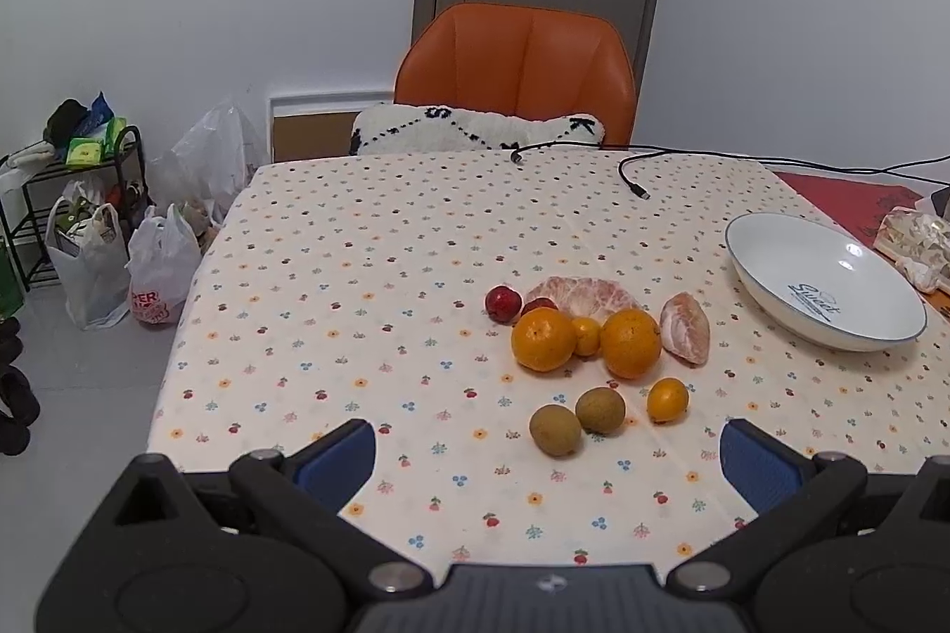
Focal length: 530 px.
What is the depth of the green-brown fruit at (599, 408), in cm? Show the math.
Physical size ≈ 2.7 cm
Edge pixels: (588, 391), (614, 430)
Size in the image = sqrt((614 - 588)^2 + (430 - 391)^2) = 47 px
Depth = focal length * physical size / size in the image = 530 * 2.7 / 47 = 30.4 cm
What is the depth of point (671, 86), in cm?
171.2
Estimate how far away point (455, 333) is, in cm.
34.2
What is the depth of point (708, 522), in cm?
24.6
